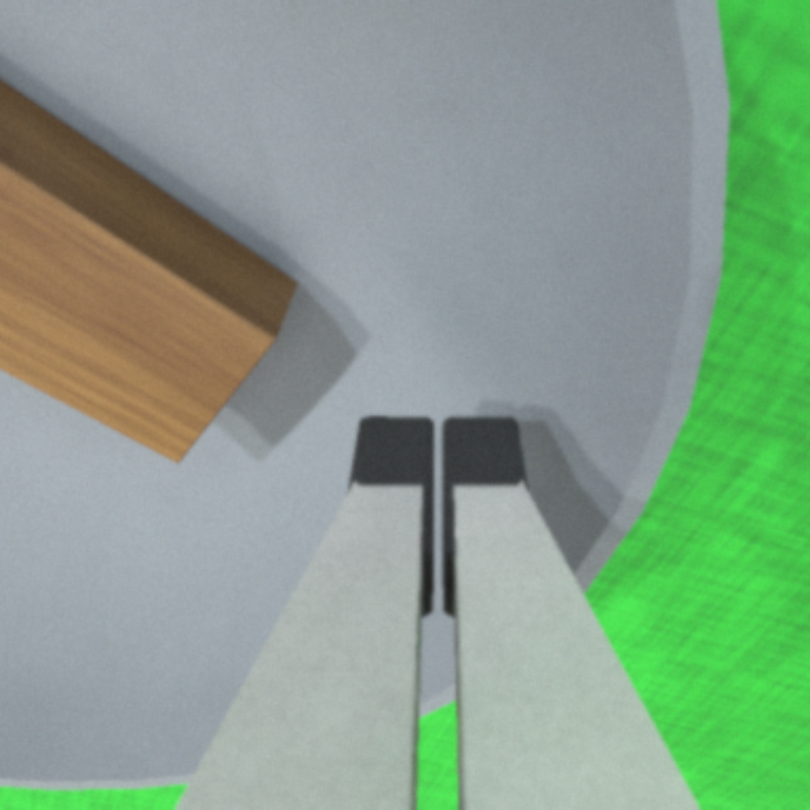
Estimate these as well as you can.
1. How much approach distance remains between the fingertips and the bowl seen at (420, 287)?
About 29 mm
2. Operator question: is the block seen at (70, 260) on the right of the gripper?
No
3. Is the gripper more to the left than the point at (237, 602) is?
No
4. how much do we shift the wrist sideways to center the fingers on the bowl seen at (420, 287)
3 mm to the left
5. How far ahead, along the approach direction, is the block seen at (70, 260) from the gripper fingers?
About 18 mm
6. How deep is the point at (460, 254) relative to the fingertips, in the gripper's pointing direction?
About 25 mm
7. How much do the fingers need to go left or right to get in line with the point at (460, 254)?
3 mm to the right
